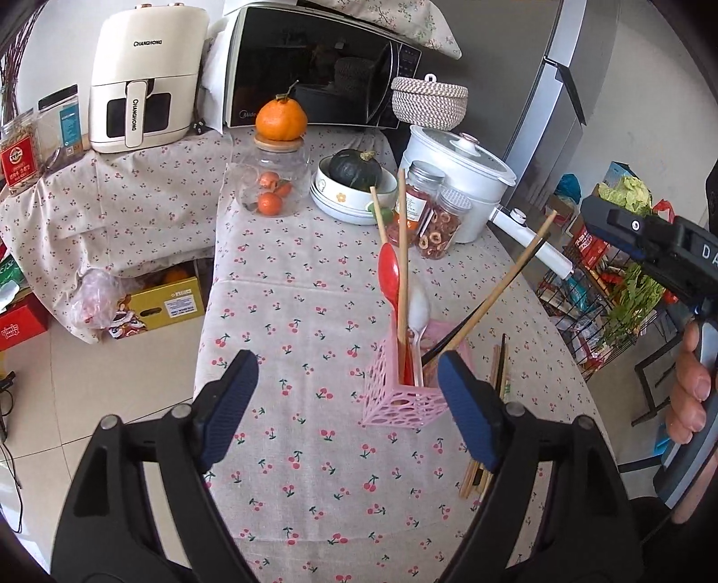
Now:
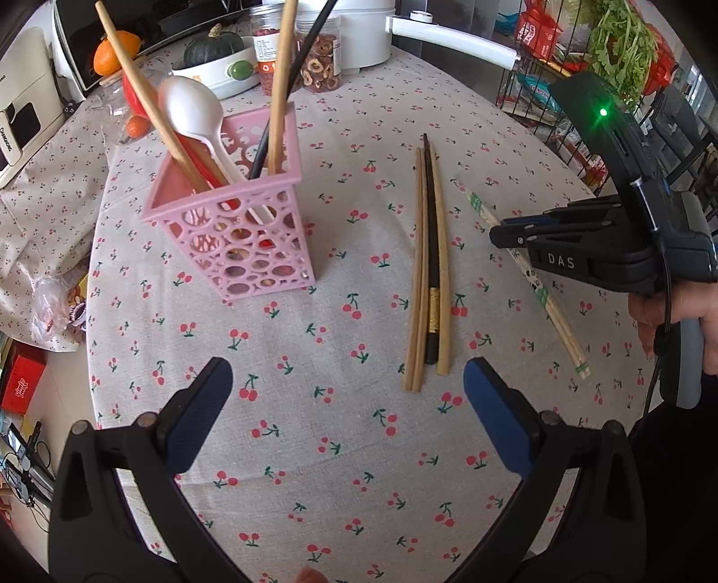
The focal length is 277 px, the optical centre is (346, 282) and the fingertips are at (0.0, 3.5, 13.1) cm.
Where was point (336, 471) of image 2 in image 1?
[413, 536]
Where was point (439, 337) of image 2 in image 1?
[483, 472]
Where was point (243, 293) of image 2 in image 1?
[377, 423]
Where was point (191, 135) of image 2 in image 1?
[412, 329]
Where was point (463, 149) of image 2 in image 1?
[513, 345]
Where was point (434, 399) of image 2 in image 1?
[470, 503]
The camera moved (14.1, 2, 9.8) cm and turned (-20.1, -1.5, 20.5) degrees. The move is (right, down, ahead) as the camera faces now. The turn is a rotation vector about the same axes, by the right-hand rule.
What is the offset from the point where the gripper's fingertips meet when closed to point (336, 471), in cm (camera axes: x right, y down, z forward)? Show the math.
In image 1: (413, 536)
Lens distortion: too large to triangulate
Depth ≈ 13.4 cm
Right of the camera ≈ -0.6 cm
Down from the camera ≈ 11.0 cm
Offset = (right, down, depth) - fingertips = (-0.6, 11.0, 13.4) - (0.0, 3.5, 13.1) = (-0.6, 7.5, 0.3) cm
If I closed now, would that point be between the fingertips? no
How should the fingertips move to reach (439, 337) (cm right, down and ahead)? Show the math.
In image 1: (483, 472)
Lens distortion: too large to triangulate
Depth ≈ 16.7 cm
Right of the camera ≈ 5.9 cm
Down from the camera ≈ 3.5 cm
Offset = (right, down, depth) - fingertips = (5.9, 3.5, 16.7) - (0.0, 3.5, 13.1) = (5.9, 0.0, 3.6) cm
If I closed now, would that point be between the fingertips? no
